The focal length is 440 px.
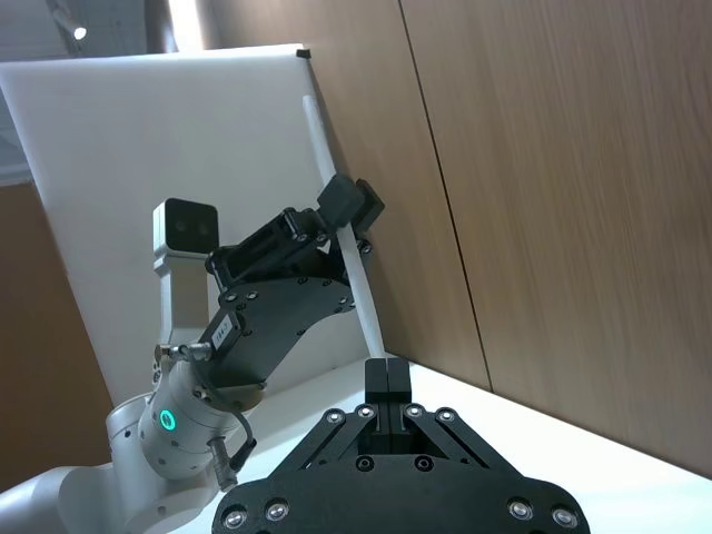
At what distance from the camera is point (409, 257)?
0.79 meters

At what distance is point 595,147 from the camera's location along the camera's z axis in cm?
41.4

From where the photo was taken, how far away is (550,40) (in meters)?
0.42

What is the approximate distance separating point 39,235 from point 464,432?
0.90 metres

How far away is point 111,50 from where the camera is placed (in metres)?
2.57

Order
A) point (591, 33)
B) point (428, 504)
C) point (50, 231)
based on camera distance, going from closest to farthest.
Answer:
1. point (428, 504)
2. point (591, 33)
3. point (50, 231)

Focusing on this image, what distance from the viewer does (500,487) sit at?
0.343 feet

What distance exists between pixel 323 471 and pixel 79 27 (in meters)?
3.21

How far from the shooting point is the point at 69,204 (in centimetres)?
74.8

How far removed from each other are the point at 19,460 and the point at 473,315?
85.5 centimetres

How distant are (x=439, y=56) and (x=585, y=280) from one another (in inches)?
13.32

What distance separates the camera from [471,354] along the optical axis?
0.71 m

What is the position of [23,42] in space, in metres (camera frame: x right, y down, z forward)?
(-1.897, -1.275, 2.463)

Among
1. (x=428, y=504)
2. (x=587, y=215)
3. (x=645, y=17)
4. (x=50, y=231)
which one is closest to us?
(x=428, y=504)

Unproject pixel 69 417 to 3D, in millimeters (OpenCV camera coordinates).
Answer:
(-549, 287, 823)

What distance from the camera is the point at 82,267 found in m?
0.76

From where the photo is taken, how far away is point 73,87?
74.3 centimetres

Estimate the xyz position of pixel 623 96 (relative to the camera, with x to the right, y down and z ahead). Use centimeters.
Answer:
(23.1, -14.9, 37.7)

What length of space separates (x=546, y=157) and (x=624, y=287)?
0.16 metres

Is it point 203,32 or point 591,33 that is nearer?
point 591,33

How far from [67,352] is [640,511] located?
91.3 centimetres

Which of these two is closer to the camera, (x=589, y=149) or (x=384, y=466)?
(x=384, y=466)
